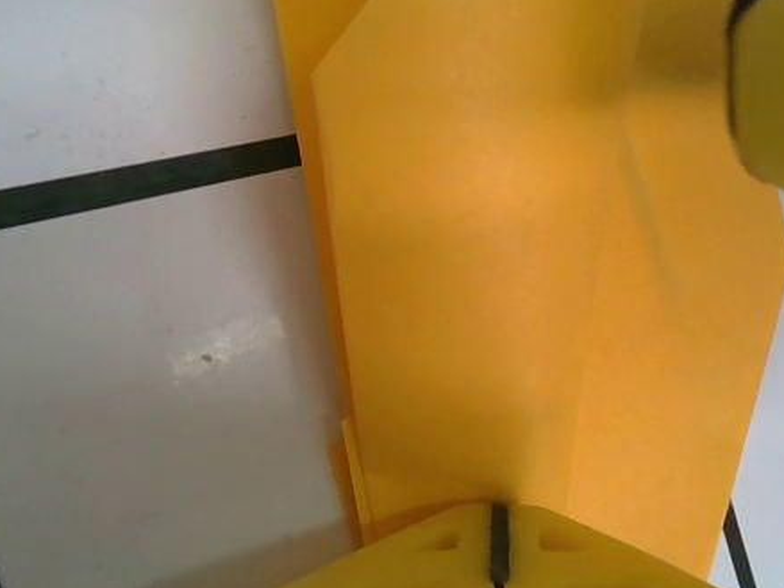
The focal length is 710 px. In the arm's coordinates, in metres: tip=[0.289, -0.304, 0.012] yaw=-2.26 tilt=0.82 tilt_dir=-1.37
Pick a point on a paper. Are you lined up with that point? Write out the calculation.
Paper: at (529, 210)
Going straight down, the gripper lands at: (481, 536)
Gap right in the picture: about -0.005 m, after correcting for the viewing angle (in raw pixels, the point is right of the landing spot)
Gap up in the picture: about 0.042 m
Picture right, in the arm's axes = (cos(yaw), sin(yaw)) = (cos(-2.26), sin(-2.26)) = (-0.636, -0.772)
Picture up, in the arm's axes = (-sin(yaw), cos(yaw)) = (0.772, -0.636)
Move = gap right * picture right + gap up * picture up = -0.005 * (-0.636, -0.772) + 0.042 * (0.772, -0.636) = (0.036, -0.023) m
New position = tip + move = (0.289, -0.304) + (0.036, -0.023) = (0.325, -0.327) m
Length of the move = sqrt(0.036^2 + (-0.023)^2) = 0.043 m
Lined up (within 0.02 m)? 0.043 >= 0.02, so no
